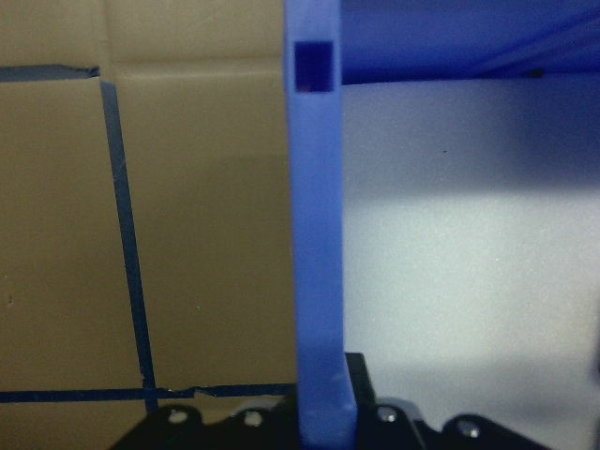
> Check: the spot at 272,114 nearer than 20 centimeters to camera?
No.
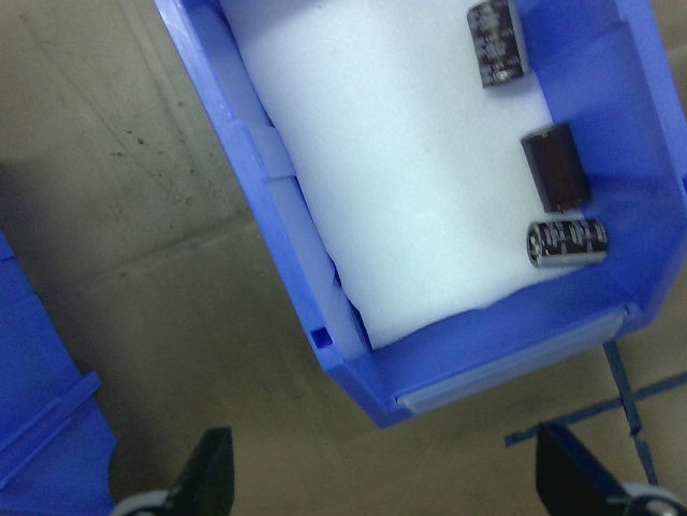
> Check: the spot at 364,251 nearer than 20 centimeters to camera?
No.
